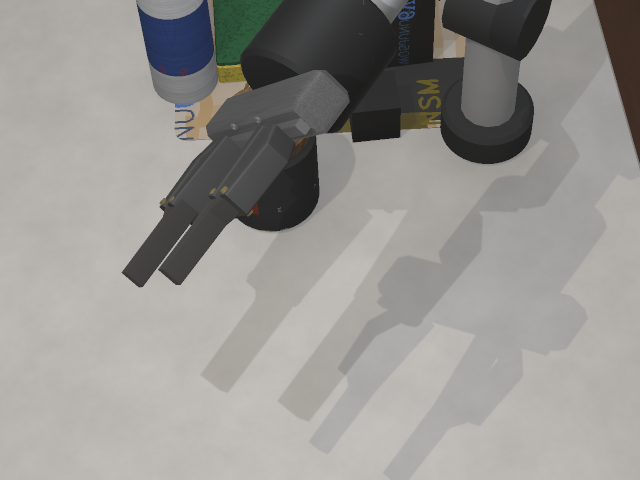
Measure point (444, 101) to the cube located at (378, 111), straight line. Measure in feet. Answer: 0.2 feet.
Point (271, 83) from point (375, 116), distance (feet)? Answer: 1.4 feet.
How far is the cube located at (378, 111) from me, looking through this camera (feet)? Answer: 4.3 feet.
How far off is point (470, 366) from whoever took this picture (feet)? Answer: 4.0 feet.
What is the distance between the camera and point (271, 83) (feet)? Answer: 2.9 feet.
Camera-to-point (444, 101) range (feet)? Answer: 4.3 feet.
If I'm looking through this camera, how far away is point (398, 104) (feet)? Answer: 4.3 feet.
